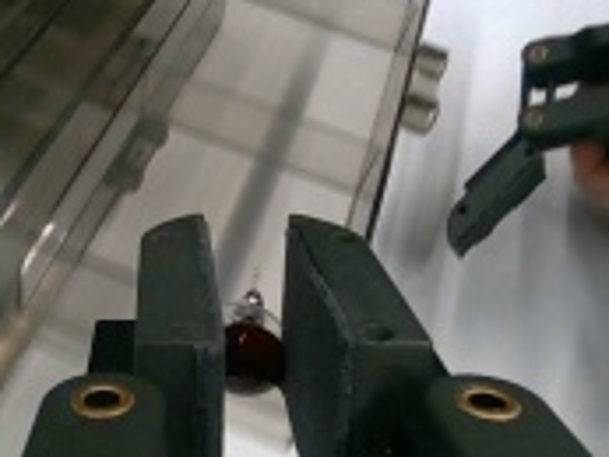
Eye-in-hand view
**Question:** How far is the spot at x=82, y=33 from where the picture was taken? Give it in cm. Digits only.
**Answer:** 20.4

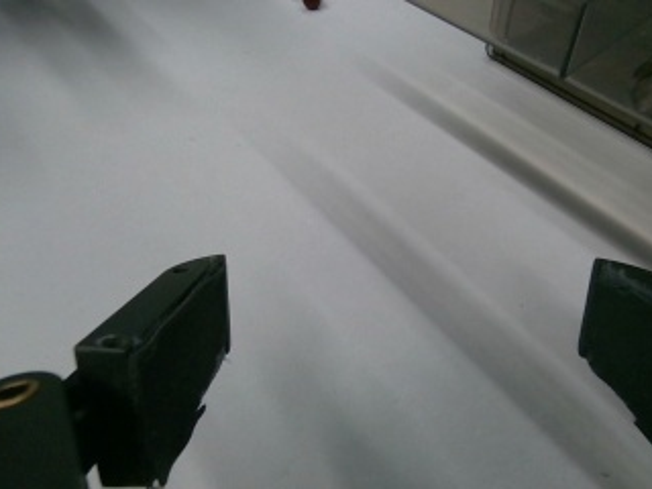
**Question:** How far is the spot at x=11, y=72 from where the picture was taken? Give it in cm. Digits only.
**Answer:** 25.2

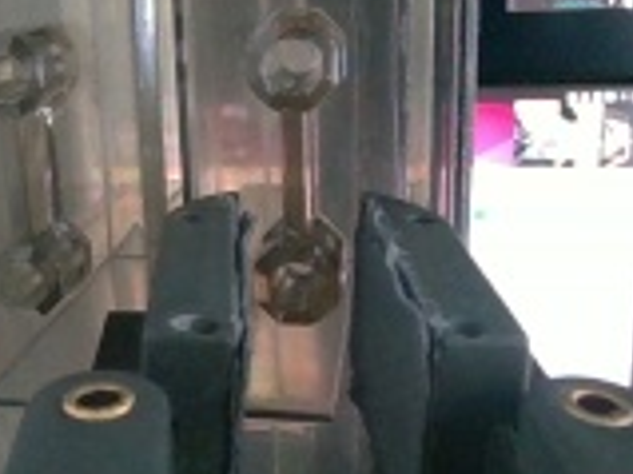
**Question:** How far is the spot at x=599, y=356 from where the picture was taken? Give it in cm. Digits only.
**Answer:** 174.6

